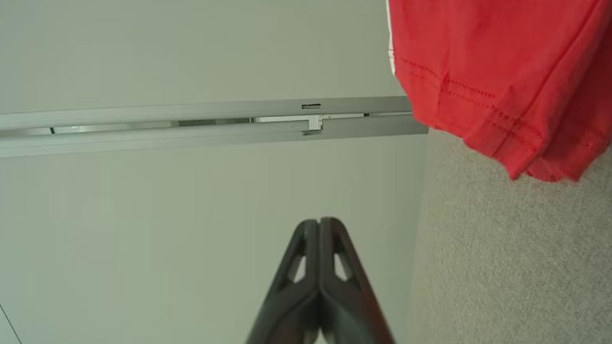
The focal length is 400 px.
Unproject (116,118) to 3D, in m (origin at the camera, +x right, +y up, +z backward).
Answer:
(-0.288, 0.082, -0.610)

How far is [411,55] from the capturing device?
0.189m

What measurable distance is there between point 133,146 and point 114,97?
7.7 centimetres

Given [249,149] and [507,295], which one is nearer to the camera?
[507,295]

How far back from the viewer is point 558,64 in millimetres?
117

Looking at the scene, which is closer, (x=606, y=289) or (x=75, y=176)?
(x=606, y=289)

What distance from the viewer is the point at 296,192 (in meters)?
0.661

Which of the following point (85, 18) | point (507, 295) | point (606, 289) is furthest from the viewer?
point (85, 18)

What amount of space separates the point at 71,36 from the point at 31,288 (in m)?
0.481

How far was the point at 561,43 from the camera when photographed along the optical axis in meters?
0.118

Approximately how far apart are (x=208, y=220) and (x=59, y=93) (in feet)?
0.979

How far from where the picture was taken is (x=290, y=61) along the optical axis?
0.586m

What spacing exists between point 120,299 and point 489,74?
0.779 meters

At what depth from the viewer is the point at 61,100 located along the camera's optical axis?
60.5 cm

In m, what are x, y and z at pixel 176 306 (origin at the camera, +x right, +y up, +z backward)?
(-0.247, -0.258, -0.747)

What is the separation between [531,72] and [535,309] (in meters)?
0.149

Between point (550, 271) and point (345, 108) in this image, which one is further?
point (345, 108)

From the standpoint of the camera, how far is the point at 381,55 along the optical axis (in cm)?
58.4

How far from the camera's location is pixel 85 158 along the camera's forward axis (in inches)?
25.09

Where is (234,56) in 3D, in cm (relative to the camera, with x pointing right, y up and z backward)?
(-10.2, 16.5, -58.3)

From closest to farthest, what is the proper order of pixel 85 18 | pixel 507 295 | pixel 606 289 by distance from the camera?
pixel 606 289, pixel 507 295, pixel 85 18

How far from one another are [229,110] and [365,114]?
0.681ft

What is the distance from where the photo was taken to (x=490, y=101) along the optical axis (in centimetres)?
14.5
